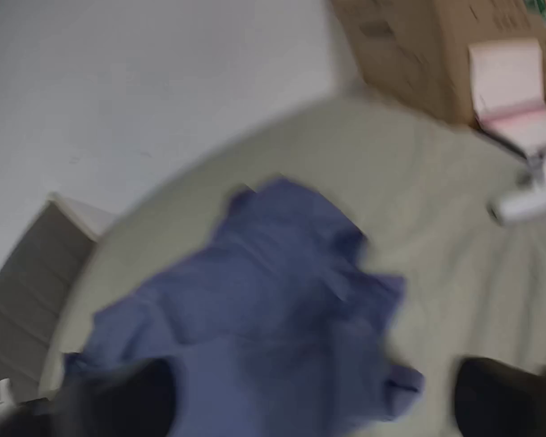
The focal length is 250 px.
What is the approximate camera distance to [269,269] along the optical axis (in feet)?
1.083

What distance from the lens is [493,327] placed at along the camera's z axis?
5.85 inches

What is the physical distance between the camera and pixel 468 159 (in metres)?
0.305

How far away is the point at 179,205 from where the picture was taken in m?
0.732

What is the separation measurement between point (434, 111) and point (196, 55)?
2.646ft

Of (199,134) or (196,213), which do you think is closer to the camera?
(196,213)

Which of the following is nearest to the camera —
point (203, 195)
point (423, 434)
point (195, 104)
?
point (423, 434)

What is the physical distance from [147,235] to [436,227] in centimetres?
73.5

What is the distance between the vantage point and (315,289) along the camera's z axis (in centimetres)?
26.8

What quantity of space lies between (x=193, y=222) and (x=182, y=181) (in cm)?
39.9

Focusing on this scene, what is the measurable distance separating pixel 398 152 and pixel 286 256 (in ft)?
0.882

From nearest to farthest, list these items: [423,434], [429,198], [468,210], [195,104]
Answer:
[423,434]
[468,210]
[429,198]
[195,104]

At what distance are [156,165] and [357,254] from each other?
3.304ft

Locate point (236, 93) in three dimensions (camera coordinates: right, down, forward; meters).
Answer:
(-0.148, -0.473, 0.893)

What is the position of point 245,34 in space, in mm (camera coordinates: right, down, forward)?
(-121, -659, 766)

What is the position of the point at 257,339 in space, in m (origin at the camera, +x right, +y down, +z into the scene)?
(-0.019, 0.124, 0.241)

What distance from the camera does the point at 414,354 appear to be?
0.175 meters

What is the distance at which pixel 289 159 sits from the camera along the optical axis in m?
0.576

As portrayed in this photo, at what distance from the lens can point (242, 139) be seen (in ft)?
3.012

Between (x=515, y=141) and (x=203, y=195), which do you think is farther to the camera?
(x=203, y=195)

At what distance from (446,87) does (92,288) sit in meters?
1.098

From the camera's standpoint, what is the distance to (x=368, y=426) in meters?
0.151

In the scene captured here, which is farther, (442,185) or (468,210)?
(442,185)
